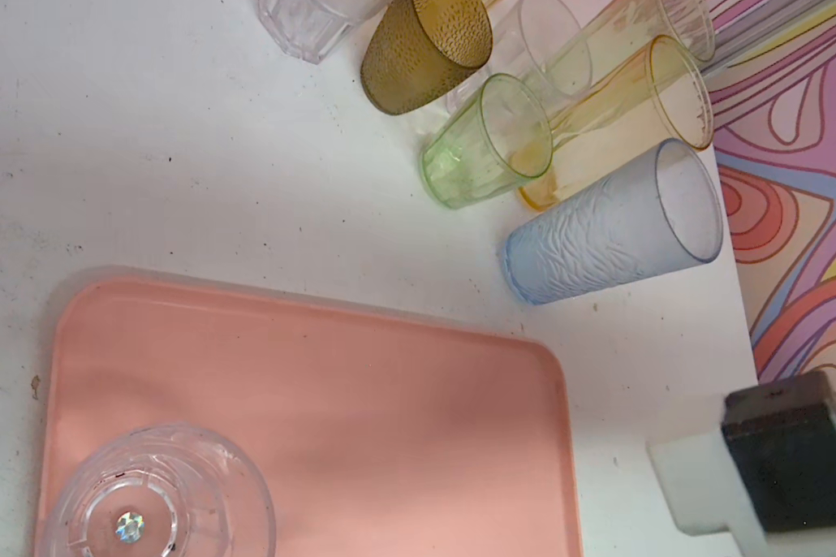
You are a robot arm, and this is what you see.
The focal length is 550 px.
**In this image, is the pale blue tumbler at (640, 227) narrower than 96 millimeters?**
yes

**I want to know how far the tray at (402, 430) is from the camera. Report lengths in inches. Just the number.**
14.7

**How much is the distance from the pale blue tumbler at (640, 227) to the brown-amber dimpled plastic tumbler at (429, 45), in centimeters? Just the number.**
17.7

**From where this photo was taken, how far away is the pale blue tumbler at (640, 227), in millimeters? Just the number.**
358

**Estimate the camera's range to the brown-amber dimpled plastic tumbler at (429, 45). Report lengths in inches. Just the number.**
13.9

